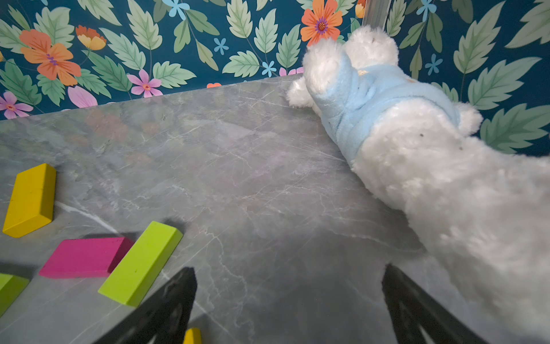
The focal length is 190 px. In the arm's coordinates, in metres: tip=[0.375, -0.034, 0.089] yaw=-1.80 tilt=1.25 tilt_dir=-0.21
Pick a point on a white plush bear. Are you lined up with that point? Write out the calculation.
White plush bear: pixel (416, 149)
Spot straight below the gripper: (287, 314)
Offset right in the picture ≈ 0.086 m
Offset up in the picture ≈ 0.063 m
Picture right, in the arm's axes = (cos(yaw), sin(yaw)) = (cos(-1.80), sin(-1.80)) = (-0.227, -0.974)
Picture up, in the arm's axes = (-sin(yaw), cos(yaw)) = (0.974, -0.227)
Move = offset right × picture right + offset up × picture up = 0.086 × (-0.227, -0.974) + 0.063 × (0.974, -0.227) = (0.042, -0.098) m
Target = tip + move = (0.375, -0.034) + (0.042, -0.098) = (0.417, -0.132) m
Distance to move = √(0.042² + (-0.098)²) = 0.107 m
Lined up (within 0.02 m)? 0.107 ≥ 0.02, so no
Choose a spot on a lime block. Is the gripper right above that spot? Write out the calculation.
Lime block: pixel (140, 262)
Spot straight below the gripper: (287, 314)
Offset right in the picture ≈ -0.127 m
Offset up in the picture ≈ 0.032 m
Picture right, in the arm's axes = (cos(yaw), sin(yaw)) = (cos(-1.80), sin(-1.80)) = (-0.227, -0.974)
Picture up, in the arm's axes = (-sin(yaw), cos(yaw)) = (0.974, -0.227)
Move = offset right × picture right + offset up × picture up = -0.127 × (-0.227, -0.974) + 0.032 × (0.974, -0.227) = (0.060, 0.116) m
Target = tip + move = (0.375, -0.034) + (0.060, 0.116) = (0.435, 0.082) m
Distance to move = √(0.060² + 0.116²) = 0.131 m
Lined up (within 0.02 m)? 0.131 ≥ 0.02, so no
